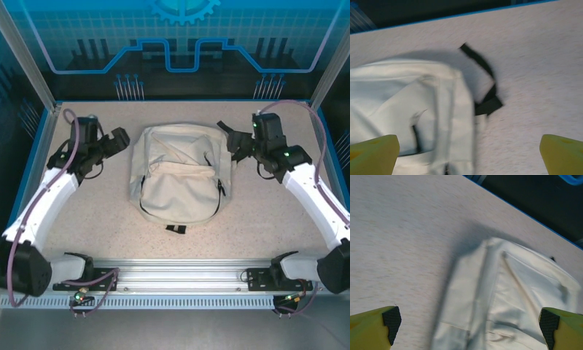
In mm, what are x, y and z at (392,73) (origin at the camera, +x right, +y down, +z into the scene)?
(-168, -36, 321)

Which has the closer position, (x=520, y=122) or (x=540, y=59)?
(x=520, y=122)

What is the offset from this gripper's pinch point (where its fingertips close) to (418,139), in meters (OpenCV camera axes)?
(-0.086, 0.055, 0.157)

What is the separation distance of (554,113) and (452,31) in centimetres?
36.0

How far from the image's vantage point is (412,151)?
23.8 centimetres

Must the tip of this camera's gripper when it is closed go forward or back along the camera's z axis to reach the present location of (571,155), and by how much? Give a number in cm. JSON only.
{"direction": "back", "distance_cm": 2.6}

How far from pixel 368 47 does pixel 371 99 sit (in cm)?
31.1

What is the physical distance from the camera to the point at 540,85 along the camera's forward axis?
337 mm

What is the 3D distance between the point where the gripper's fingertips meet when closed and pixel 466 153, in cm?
21.1

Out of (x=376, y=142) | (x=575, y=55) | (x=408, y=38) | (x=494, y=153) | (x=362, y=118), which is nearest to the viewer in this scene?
(x=376, y=142)

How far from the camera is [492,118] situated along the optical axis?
0.326 m

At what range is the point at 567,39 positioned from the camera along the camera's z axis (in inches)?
14.64

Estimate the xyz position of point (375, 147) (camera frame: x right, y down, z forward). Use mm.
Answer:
(-48, 31, 74)

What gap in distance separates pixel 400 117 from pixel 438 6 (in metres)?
0.385

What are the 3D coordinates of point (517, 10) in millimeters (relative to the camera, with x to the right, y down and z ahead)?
(156, -245, 439)

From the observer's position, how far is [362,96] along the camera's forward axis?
0.283 m

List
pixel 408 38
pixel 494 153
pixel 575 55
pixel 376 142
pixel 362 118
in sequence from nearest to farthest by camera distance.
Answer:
pixel 376 142 < pixel 362 118 < pixel 494 153 < pixel 575 55 < pixel 408 38

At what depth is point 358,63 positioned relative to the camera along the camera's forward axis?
463 millimetres

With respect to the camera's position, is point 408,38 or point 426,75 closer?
point 426,75

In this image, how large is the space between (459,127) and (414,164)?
104mm

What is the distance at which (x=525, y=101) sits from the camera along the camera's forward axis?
32.9cm

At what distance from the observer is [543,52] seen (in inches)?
14.54

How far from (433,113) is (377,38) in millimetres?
397

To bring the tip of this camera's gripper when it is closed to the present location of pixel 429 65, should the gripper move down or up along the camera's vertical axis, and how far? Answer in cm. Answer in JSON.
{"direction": "up", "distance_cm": 8.5}

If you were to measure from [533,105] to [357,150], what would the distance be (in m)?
0.325

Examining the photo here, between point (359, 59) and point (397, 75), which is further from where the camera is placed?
point (359, 59)

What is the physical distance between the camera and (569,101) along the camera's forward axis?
0.312 m
